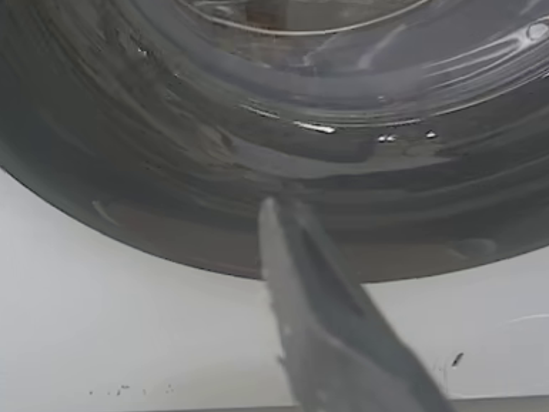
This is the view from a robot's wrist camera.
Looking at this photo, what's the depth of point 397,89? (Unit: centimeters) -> ~41.9 cm
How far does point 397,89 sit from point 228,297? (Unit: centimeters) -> ~19.1 cm
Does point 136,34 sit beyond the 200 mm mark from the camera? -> yes
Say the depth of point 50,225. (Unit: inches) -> ~17.1 in
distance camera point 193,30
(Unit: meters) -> ~0.382 m
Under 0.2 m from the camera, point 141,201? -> no
